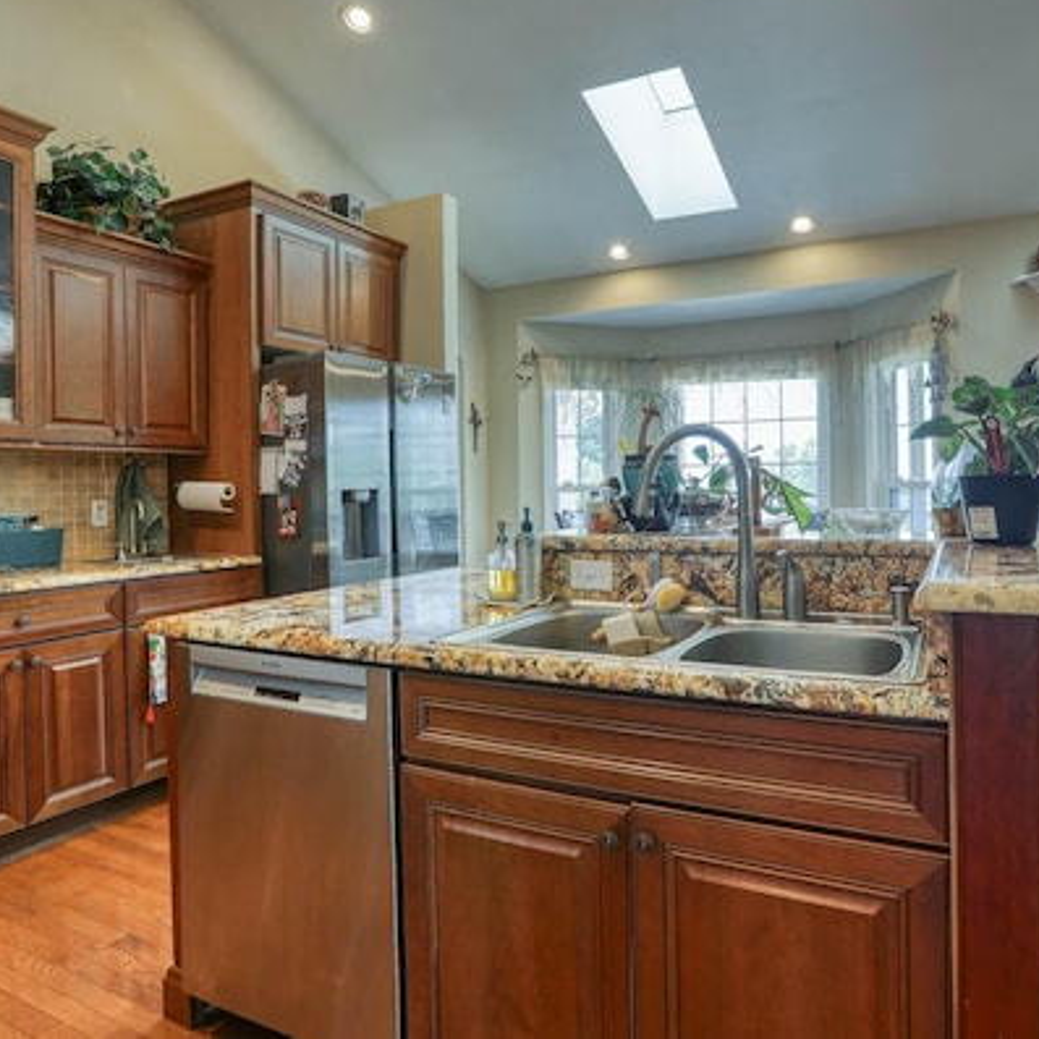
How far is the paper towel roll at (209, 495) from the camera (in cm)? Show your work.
Edge pixels: (175, 494), (236, 498)
Real size ~ 25.5 cm
Size in pixels = sqrt((236 - 175)**2 + (498 - 494)**2) = 61 px
Focal length ~ 810 px
Distance from the camera = focal length * real size / size in pixels = 810 * 25.5 / 61 = 338.6 cm
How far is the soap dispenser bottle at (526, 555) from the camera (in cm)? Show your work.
Edge pixels: (528, 507), (527, 603)
Real size ~ 22.5 cm
Size in pixels = sqrt((528 - 527)**2 + (603 - 507)**2) = 96 px
Distance from the camera = focal length * real size / size in pixels = 810 * 22.5 / 96 = 189.8 cm
